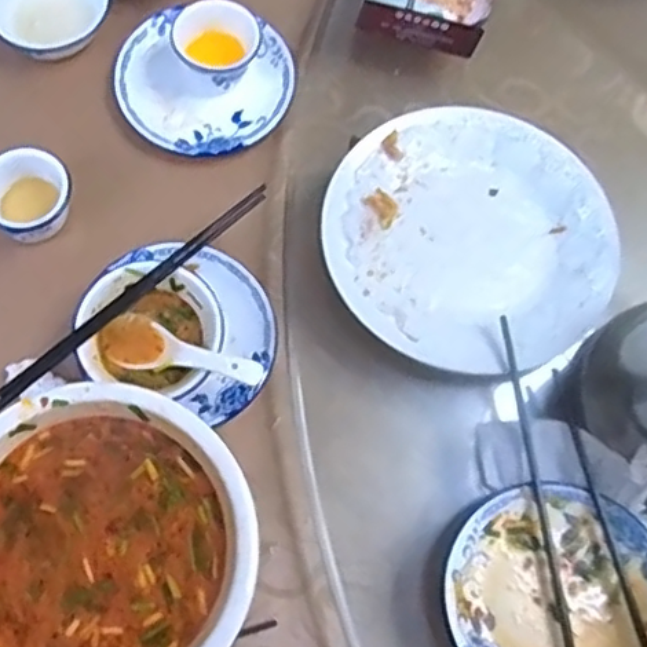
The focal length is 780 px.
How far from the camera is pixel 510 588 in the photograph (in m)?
0.559

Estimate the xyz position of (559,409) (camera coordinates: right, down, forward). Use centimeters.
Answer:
(17.3, 6.5, 63.1)

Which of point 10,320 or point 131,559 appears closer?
point 131,559

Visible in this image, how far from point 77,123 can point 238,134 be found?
5.74 inches

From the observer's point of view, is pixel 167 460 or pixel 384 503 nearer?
pixel 167 460

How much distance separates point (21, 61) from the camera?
0.690 metres

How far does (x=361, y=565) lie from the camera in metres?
0.599

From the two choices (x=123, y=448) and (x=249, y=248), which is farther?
(x=249, y=248)

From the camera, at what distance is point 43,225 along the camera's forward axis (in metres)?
0.606

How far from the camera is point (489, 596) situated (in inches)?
21.93

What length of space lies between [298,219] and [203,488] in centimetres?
24.4

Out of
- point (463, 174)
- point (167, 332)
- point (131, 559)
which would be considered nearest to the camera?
point (131, 559)

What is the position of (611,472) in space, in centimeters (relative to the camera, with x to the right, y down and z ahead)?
(19.5, 10.4, 58.7)

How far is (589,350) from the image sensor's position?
2.068 feet

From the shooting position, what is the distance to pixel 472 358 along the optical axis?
1.985 ft

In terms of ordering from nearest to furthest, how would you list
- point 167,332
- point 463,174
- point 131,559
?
point 131,559, point 167,332, point 463,174

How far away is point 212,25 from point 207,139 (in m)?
0.100

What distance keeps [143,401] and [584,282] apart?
13.59 inches

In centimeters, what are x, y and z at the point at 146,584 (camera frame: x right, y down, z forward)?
(-12.3, 18.0, 52.8)

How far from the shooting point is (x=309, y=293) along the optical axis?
66.1cm

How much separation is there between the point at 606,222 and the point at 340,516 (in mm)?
308

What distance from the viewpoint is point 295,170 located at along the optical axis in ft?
2.222

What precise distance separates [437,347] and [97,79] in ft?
1.266
